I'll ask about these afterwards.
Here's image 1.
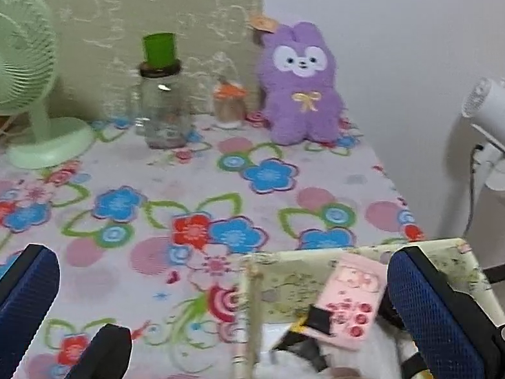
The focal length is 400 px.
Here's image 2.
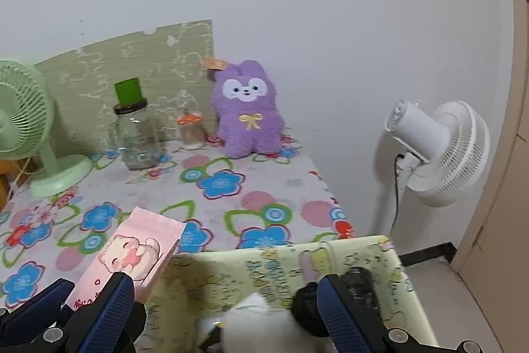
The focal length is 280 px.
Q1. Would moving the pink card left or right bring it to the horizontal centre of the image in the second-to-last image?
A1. left

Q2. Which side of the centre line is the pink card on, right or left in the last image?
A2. left

